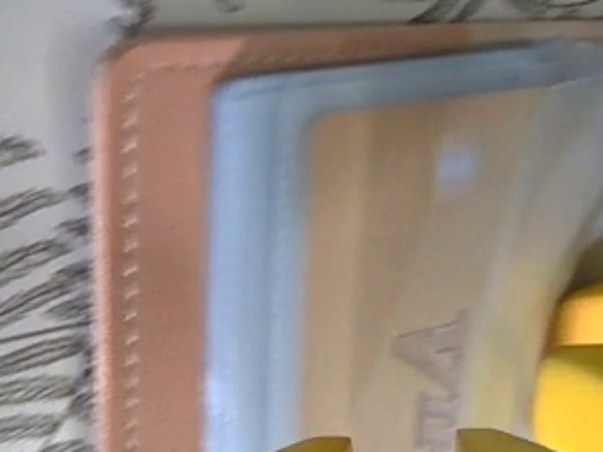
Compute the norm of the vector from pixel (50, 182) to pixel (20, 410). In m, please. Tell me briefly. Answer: I'd say 0.028m.
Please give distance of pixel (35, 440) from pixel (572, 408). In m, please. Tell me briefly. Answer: Close to 0.077m.
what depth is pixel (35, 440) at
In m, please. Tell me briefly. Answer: 0.105m or so.
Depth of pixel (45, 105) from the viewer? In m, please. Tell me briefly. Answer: It's roughly 0.093m from the lens.
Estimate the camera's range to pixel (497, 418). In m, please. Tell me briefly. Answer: It's about 0.151m away.
